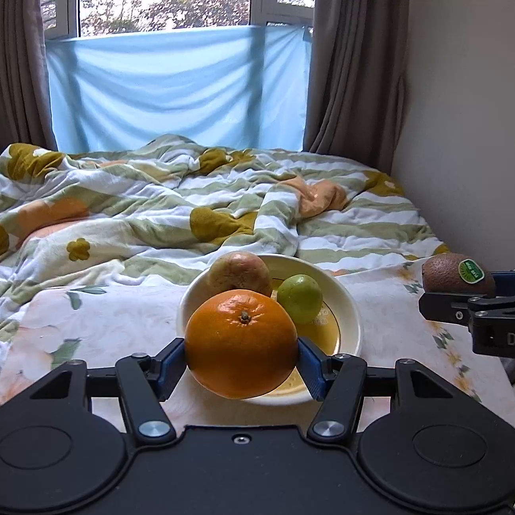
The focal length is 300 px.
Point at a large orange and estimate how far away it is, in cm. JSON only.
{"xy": [240, 338], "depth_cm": 11.6}
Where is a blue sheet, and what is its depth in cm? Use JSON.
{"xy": [231, 86], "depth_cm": 119.3}
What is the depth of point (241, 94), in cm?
122.5
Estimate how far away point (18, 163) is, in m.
0.764
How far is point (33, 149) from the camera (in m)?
0.810
